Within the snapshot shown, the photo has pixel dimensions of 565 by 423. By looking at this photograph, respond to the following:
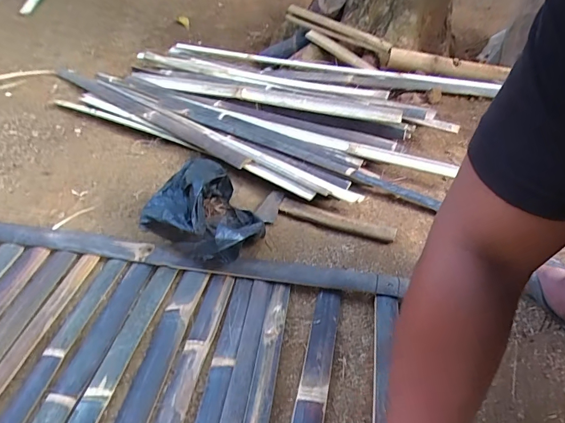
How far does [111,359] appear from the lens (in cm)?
52.3

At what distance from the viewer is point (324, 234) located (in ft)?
2.32

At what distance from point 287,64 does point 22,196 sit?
2.864 feet

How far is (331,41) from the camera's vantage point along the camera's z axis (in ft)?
4.24

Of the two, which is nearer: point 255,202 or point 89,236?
point 89,236

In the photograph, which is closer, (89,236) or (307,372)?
(307,372)

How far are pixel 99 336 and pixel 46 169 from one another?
19.09 inches

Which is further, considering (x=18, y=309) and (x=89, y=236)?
(x=89, y=236)

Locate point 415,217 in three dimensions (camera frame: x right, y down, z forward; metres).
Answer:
(0.282, 0.014, 0.750)

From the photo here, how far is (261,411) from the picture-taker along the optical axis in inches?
18.15

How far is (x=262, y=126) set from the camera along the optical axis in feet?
3.21

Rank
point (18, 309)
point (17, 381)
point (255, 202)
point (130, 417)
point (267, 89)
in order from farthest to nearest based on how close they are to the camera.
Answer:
point (267, 89) → point (255, 202) → point (18, 309) → point (17, 381) → point (130, 417)

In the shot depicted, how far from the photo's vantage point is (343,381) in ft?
1.66

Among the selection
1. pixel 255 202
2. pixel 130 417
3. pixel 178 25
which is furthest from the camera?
pixel 178 25

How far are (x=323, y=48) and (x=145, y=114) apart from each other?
0.66m

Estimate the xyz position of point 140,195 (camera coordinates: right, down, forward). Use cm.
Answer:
(-29.3, -3.3, 78.5)

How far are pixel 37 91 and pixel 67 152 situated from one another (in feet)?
1.24

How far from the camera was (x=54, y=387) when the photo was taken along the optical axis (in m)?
0.50

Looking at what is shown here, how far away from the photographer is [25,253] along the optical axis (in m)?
0.68

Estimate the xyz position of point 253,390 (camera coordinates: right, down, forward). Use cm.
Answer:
(-3.8, 23.9, 48.3)

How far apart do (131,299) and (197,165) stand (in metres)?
0.25

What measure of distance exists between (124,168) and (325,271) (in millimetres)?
550

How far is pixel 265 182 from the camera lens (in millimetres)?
784
